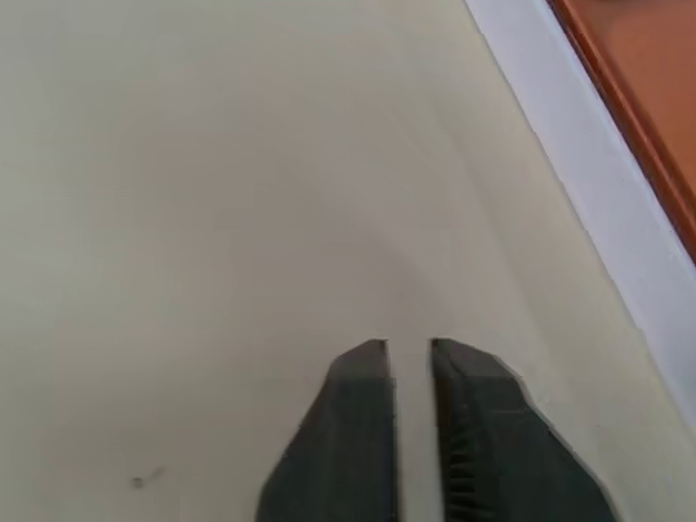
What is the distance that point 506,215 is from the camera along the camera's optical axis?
5.19 inches

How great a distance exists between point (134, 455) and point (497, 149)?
0.322ft

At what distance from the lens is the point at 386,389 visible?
0.077 metres

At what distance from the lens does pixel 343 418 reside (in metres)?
0.072

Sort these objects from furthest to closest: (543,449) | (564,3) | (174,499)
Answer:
(564,3) → (174,499) → (543,449)

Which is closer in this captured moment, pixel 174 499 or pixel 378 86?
pixel 174 499

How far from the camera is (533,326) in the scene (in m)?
0.122

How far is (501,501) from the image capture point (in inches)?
2.36

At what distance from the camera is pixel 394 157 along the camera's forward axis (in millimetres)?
135

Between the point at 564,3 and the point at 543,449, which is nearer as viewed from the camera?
the point at 543,449

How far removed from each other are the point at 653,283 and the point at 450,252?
0.136 feet

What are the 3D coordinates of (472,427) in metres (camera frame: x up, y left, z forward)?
(-0.020, -0.015, 0.069)

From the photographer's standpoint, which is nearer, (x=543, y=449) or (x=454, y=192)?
(x=543, y=449)

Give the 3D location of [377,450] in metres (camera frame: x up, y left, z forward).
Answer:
(-0.021, -0.003, 0.066)

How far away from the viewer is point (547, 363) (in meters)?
0.119

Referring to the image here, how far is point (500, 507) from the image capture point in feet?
0.195

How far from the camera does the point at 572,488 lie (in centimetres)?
6.2

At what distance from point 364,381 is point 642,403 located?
6.8 centimetres

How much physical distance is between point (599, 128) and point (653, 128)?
0.011 m

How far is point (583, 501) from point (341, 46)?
115mm

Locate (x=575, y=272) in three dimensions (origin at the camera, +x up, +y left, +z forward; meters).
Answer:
(-0.003, -0.048, 0.128)

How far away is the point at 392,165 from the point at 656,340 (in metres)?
0.066

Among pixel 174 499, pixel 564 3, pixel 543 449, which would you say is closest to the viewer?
pixel 543 449
